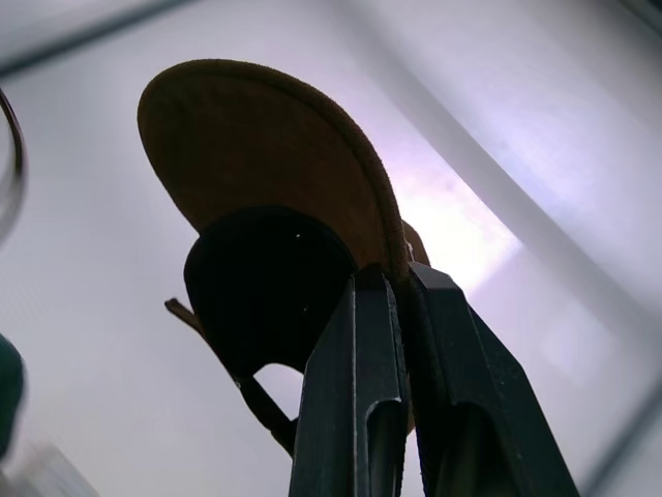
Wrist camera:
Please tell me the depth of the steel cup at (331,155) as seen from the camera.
I can't see the steel cup here.
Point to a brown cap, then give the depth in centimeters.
(269,177), 13.5 cm
